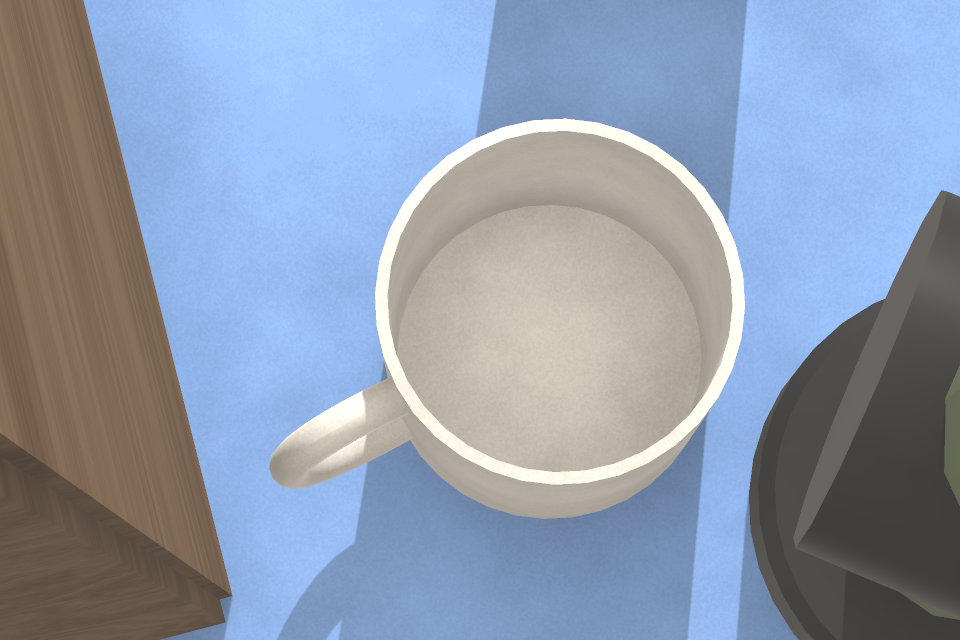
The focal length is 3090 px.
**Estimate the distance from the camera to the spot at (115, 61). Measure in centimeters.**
Estimated at 85.2 cm.

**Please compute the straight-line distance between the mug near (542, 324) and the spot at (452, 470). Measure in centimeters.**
My estimate is 6.7 cm.

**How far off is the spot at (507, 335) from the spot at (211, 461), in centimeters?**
They're about 8.7 cm apart.

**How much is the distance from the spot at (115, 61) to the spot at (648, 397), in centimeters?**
My estimate is 17.4 cm.

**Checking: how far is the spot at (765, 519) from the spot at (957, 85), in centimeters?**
Just about 13.9 cm.

